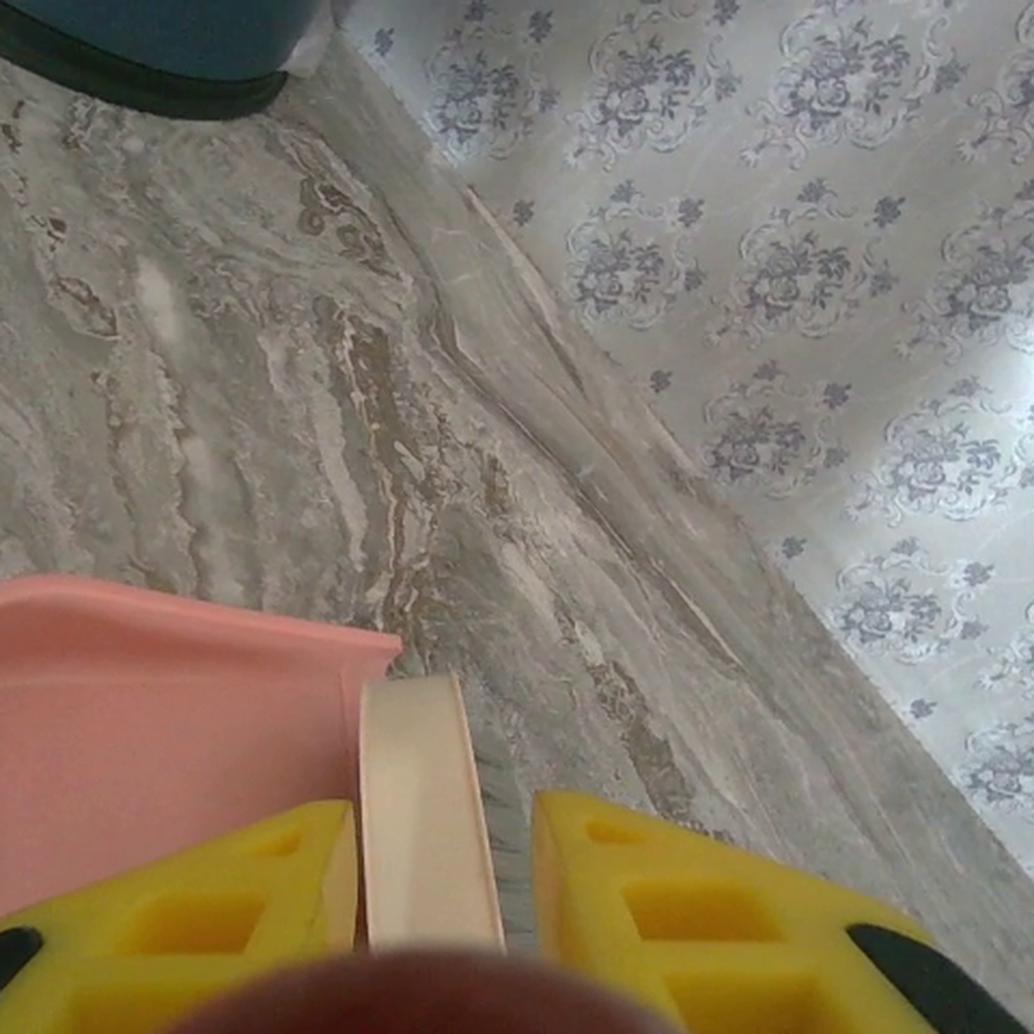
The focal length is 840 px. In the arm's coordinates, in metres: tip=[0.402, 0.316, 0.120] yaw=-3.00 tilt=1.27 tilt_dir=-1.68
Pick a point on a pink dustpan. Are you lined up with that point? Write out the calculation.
Pink dustpan: pixel (63, 755)
Spot straight below the gripper: (99, 1010)
Gap right in the image ≈ -0.020 m
Gap up in the image ≈ 0.042 m
Image right, in the arm's axes = (cos(yaw), sin(yaw)) = (cos(-3.00), sin(-3.00)) = (-0.990, -0.141)
Image up, in the arm's axes = (-sin(yaw), cos(yaw)) = (0.141, -0.990)
Move = gap right * image right + gap up * image up = -0.020 * (-0.990, -0.141) + 0.042 * (0.141, -0.990) = (0.026, -0.039) m
New position = tip + move = (0.402, 0.316) + (0.026, -0.039) = (0.428, 0.277) m
Distance to move = sqrt(0.026^2 + (-0.039)^2) = 0.047 m
Lined up (within 0.02 m)? 0.047 >= 0.02, so no
